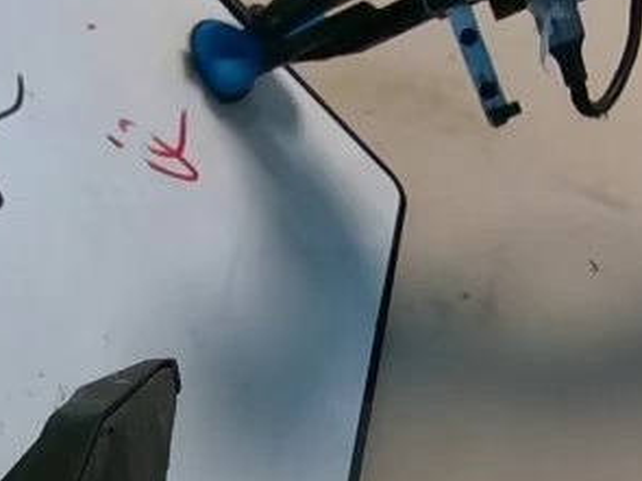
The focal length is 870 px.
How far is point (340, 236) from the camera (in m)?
0.16
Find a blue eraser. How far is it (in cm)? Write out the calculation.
Position in the image: (225, 53)
Edge pixels: (210, 20), (247, 94)
Size in pixels = √((247 − 210)² + (94 − 20)²) = 83 px
Actual size ≈ 1.4 cm
Depth = focal length × actual size ÷ size in pixels = 870 × 1.4 ÷ 83 = 14.7 cm
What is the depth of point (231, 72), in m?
0.15
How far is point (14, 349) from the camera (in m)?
0.10
